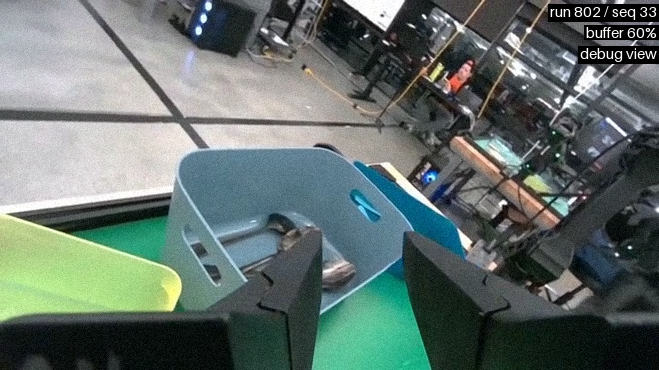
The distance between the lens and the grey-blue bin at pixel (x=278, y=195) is 45.7 cm.
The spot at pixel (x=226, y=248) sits 39.3 cm from the camera.
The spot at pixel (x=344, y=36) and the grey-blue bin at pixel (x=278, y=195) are 532.6 cm apart.
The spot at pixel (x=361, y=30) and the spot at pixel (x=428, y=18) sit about 105.9 cm from each other.
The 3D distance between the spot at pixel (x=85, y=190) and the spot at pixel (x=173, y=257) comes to 129.8 cm.
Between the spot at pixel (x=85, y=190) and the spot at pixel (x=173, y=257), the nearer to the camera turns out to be the spot at pixel (x=173, y=257).
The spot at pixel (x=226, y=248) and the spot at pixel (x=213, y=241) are 14.5 cm apart.
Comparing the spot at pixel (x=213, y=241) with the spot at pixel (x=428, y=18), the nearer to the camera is the spot at pixel (x=213, y=241).
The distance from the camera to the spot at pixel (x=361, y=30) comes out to 507.2 cm.
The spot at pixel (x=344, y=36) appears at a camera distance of 521.0 cm.
